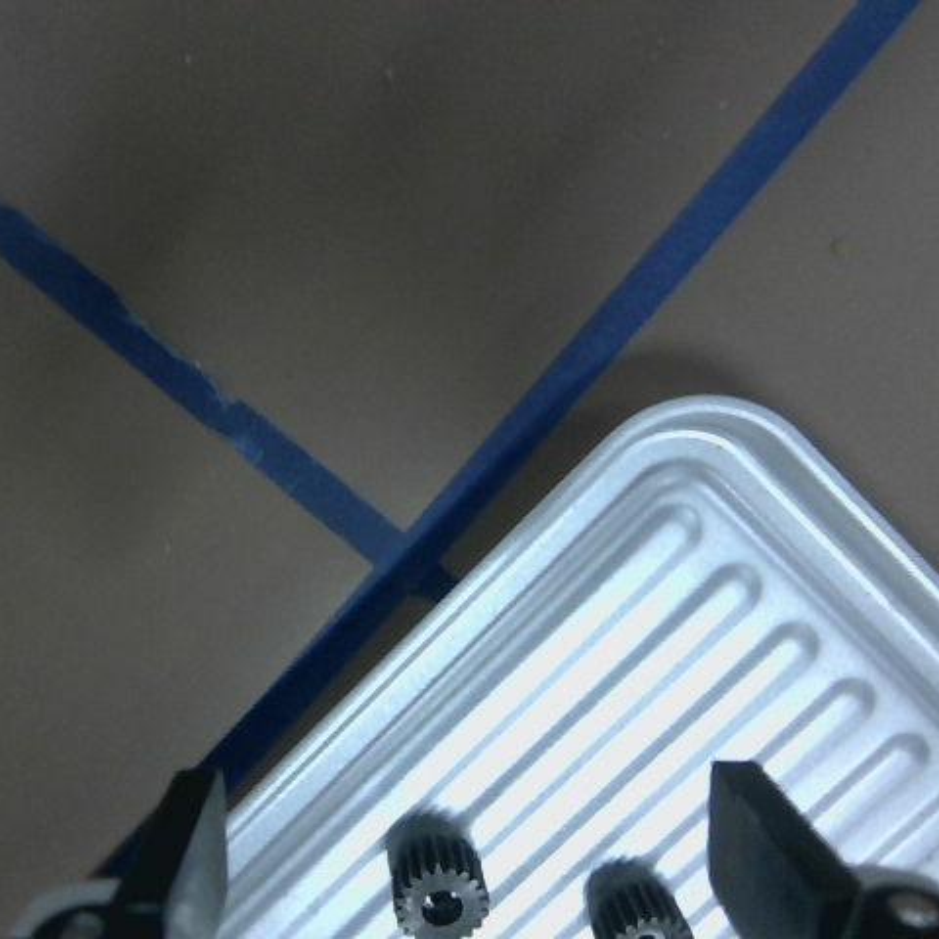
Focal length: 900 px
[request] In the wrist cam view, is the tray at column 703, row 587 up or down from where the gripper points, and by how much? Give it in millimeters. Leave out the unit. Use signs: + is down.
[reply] -28
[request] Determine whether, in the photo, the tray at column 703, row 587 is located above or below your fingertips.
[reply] above
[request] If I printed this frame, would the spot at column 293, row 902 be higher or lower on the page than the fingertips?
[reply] lower
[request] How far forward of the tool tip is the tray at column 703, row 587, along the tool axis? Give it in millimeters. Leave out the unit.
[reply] 46
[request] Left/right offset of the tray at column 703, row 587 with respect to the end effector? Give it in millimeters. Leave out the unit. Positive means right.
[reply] 57
